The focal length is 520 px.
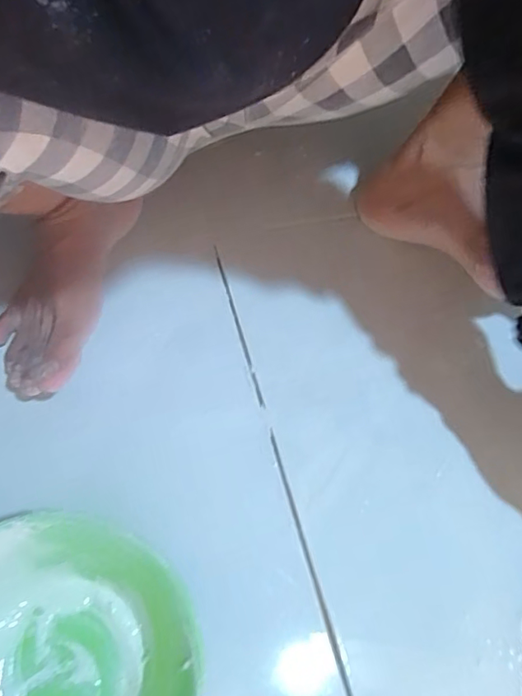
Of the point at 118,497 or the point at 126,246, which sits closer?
the point at 118,497

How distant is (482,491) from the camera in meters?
0.426

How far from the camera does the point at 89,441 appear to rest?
1.339 feet

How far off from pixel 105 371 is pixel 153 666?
0.225 meters

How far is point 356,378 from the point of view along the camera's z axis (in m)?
0.456

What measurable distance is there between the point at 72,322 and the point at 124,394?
0.273ft

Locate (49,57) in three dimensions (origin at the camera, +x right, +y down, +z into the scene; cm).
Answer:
(-6.6, -8.9, 16.1)

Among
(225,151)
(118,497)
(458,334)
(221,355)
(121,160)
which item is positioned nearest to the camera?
(121,160)

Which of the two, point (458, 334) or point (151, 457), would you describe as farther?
point (458, 334)

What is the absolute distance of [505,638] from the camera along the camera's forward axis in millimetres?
378

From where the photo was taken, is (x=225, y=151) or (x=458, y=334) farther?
(x=225, y=151)

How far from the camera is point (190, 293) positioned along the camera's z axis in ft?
1.512

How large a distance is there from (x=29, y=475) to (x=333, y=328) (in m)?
0.285

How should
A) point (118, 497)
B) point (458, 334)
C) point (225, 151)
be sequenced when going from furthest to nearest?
point (225, 151) → point (458, 334) → point (118, 497)

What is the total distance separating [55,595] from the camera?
325 millimetres

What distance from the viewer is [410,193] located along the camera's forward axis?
0.484 m

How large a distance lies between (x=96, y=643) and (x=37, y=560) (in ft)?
0.227

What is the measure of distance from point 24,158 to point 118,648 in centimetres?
29.7

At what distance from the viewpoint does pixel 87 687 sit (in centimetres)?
30.7

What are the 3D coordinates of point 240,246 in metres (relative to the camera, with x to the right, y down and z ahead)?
(-0.021, -0.095, 0.501)

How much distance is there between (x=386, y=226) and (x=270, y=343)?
0.538 feet

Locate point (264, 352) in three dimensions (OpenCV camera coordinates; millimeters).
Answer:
(2, 5, 450)

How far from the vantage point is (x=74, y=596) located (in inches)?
12.96
